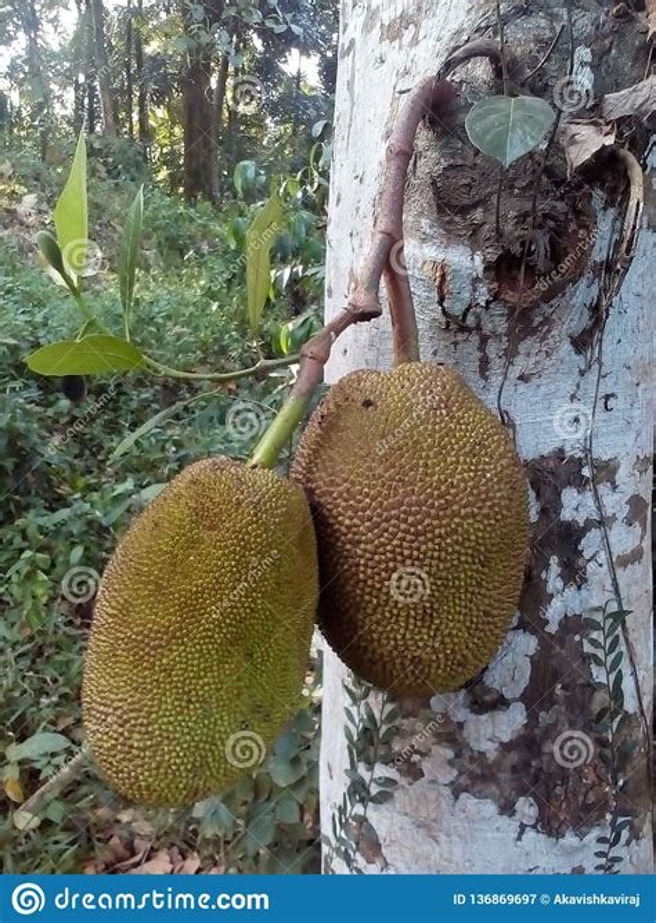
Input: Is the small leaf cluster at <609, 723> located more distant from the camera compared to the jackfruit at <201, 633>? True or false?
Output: true
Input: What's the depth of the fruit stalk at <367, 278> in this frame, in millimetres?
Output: 1343 mm
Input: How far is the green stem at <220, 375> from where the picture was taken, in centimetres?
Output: 145.6 cm
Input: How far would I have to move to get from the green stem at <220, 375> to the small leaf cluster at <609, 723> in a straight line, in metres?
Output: 0.571 m
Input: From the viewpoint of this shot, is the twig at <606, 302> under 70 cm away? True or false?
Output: false
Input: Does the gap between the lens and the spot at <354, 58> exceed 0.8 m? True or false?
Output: true
